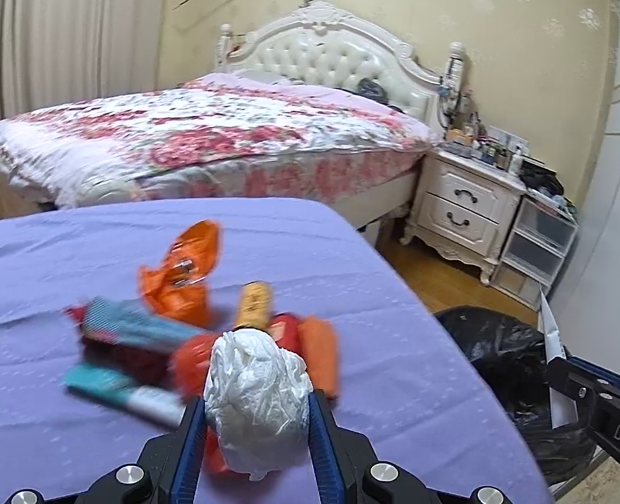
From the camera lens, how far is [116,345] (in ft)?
0.616

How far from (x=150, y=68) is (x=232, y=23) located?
0.820 meters

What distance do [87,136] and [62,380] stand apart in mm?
767

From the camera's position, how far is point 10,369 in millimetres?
168

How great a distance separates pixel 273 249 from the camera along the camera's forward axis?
13.89 inches

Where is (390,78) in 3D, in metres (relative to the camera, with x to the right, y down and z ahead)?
(0.526, -1.095, 2.040)

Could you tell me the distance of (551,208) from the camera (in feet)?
4.811

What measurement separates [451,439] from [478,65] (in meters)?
2.232

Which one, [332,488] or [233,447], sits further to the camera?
[233,447]

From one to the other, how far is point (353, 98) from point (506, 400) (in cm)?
173.2

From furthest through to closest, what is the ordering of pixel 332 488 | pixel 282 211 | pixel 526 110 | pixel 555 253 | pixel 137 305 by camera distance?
pixel 526 110 → pixel 555 253 → pixel 282 211 → pixel 137 305 → pixel 332 488

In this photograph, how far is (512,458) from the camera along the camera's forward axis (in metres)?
0.179

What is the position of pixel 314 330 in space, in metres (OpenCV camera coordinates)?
(0.003, 0.048, 0.220)

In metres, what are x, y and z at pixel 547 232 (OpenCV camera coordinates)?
(1.215, -0.154, 1.551)

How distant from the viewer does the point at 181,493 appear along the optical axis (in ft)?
0.210

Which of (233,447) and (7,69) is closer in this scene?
(233,447)

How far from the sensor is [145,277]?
0.227 m

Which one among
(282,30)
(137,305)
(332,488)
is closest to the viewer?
(332,488)

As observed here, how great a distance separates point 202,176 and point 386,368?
1.800 ft

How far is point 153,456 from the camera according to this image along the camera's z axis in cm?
7.3

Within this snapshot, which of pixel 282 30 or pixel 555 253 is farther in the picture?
pixel 282 30

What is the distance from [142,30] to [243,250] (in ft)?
10.434

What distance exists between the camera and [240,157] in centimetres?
75.4
